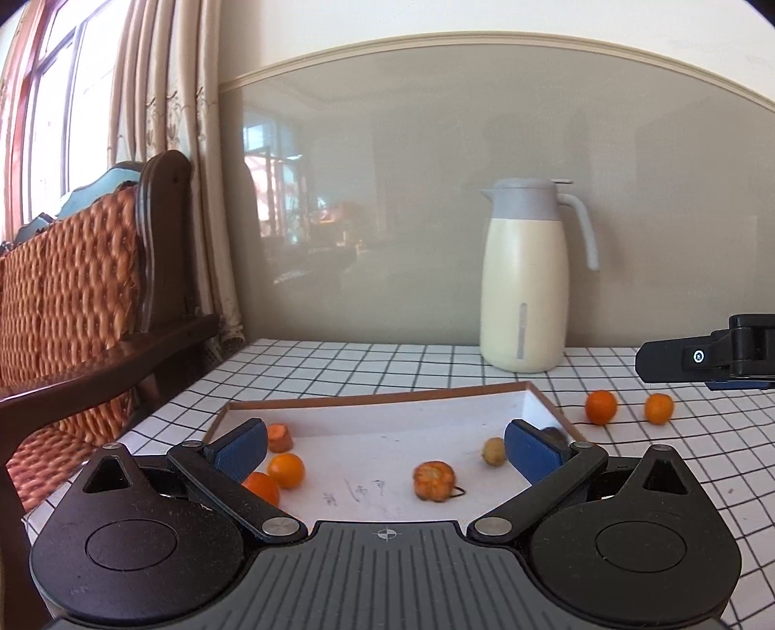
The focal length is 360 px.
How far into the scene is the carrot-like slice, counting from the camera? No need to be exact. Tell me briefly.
About 13 inches from the camera.

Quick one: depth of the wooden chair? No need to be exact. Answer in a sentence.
I'd estimate 22 inches.

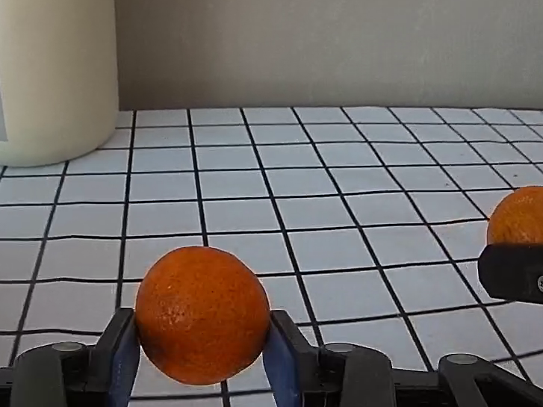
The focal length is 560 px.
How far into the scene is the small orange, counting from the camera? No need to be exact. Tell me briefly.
About 5 inches from the camera.

